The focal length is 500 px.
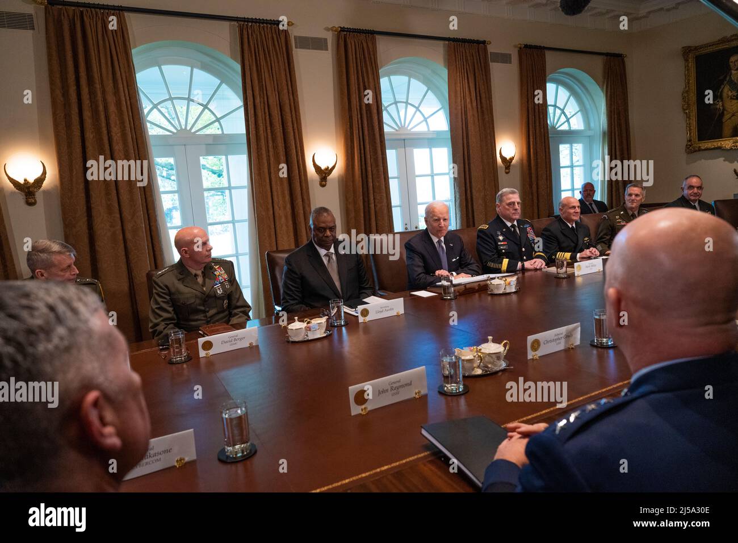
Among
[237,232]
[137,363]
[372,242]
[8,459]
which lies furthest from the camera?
[237,232]

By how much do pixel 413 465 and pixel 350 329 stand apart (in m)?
1.28

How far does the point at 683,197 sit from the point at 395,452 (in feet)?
19.2

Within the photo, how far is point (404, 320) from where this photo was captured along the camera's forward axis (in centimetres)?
248

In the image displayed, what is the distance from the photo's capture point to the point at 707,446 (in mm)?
728

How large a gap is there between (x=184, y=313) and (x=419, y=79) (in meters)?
4.49

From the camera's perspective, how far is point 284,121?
16.4ft

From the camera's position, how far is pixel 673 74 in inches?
288

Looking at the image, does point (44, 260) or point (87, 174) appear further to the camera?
point (87, 174)

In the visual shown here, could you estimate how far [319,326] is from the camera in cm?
226

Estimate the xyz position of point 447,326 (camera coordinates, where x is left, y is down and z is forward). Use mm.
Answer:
(-352, 250, 2266)

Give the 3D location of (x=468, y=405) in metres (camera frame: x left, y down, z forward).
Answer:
(-0.28, 0.38, 1.42)

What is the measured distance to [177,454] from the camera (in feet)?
3.92

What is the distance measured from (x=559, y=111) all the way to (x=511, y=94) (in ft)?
4.20

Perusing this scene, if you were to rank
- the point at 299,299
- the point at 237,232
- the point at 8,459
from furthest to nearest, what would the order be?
the point at 237,232 → the point at 299,299 → the point at 8,459

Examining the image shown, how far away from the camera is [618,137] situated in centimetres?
758

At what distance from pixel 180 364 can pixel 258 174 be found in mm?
3171

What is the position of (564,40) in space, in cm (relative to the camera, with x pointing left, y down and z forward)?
(-274, -324, 702)

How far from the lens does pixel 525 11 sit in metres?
6.58

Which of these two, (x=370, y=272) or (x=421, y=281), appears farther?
(x=370, y=272)

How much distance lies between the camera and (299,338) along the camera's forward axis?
2215mm

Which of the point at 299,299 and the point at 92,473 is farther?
the point at 299,299

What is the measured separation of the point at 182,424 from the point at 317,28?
4783 millimetres
